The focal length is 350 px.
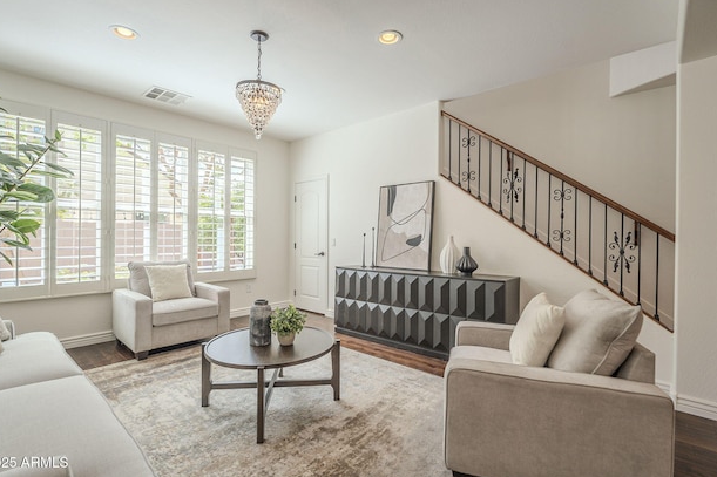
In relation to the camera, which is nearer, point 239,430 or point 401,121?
point 239,430

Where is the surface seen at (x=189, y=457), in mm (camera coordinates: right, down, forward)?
(-918, 1191, 1912)

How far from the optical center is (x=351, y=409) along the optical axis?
242 centimetres

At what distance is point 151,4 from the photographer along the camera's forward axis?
2.37 m

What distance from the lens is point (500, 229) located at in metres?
3.65

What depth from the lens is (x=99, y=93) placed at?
3883 millimetres

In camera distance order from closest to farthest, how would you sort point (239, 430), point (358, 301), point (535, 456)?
point (535, 456) → point (239, 430) → point (358, 301)

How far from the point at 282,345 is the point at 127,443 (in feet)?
4.00

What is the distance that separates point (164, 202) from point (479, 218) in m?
3.78

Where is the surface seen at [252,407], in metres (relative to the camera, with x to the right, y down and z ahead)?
(-0.74, 1.18, 2.46)

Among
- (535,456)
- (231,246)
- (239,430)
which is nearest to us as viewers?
(535,456)

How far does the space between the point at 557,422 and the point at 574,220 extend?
8.64 feet

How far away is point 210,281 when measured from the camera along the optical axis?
15.9 ft

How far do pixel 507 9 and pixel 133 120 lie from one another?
409 centimetres

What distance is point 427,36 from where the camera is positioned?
2731mm

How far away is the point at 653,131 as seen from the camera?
3186 millimetres

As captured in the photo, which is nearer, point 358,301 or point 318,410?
point 318,410

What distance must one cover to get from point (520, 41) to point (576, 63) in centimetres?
74

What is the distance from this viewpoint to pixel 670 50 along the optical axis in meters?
2.77

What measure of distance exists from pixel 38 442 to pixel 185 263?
3.29 metres

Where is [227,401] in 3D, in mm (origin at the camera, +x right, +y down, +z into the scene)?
(-950, 1179, 2539)

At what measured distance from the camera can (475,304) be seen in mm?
3292

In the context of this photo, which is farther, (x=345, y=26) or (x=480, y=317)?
(x=480, y=317)
